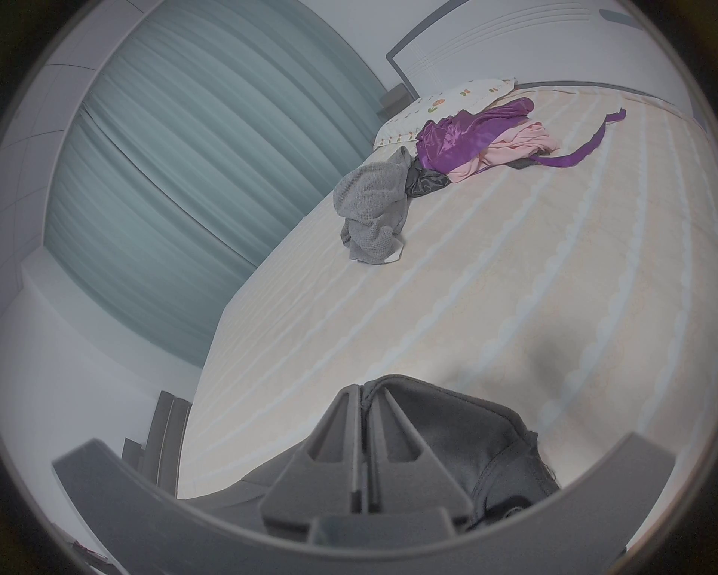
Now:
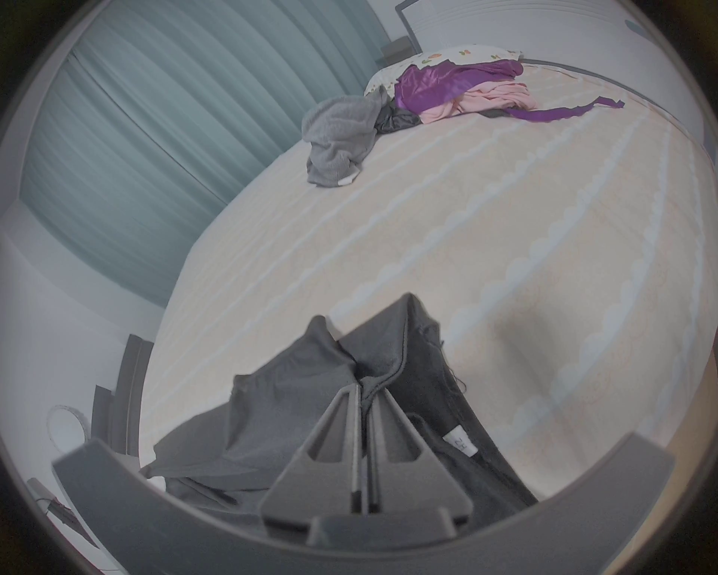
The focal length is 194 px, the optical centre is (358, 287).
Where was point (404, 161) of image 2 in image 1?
[449, 233]
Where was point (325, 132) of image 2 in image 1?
[362, 208]
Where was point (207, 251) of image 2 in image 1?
[243, 319]
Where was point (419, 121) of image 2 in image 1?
[448, 181]
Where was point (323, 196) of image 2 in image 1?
[370, 275]
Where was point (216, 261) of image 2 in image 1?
[257, 334]
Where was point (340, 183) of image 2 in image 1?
[386, 261]
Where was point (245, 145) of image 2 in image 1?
[268, 210]
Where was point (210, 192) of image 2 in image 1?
[238, 256]
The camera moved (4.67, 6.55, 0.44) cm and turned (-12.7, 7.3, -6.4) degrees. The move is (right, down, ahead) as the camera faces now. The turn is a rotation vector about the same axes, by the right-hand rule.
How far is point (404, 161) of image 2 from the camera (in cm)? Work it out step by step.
Same point in image 1: (449, 233)
Lens distortion: too large to triangulate
Depth by eye ≈ 26.2 cm
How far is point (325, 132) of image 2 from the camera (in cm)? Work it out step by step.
Same point in image 1: (362, 208)
Lens distortion: too large to triangulate
Depth by eye ≈ 28.4 cm
